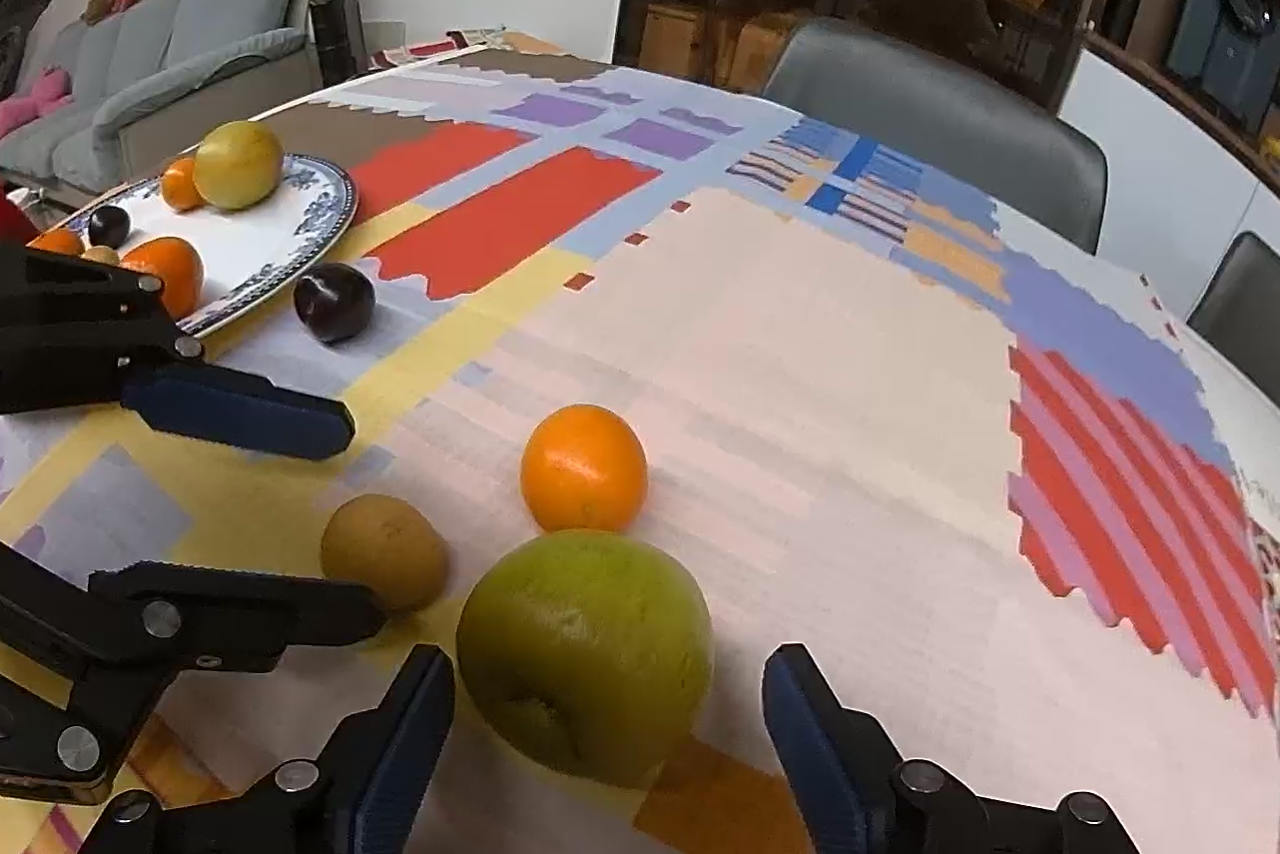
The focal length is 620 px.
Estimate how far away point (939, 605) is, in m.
0.161
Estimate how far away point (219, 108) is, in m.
1.311
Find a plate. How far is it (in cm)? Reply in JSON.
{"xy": [252, 250], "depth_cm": 23.1}
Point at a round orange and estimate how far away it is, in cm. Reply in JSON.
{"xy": [585, 470], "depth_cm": 14.4}
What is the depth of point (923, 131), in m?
0.465
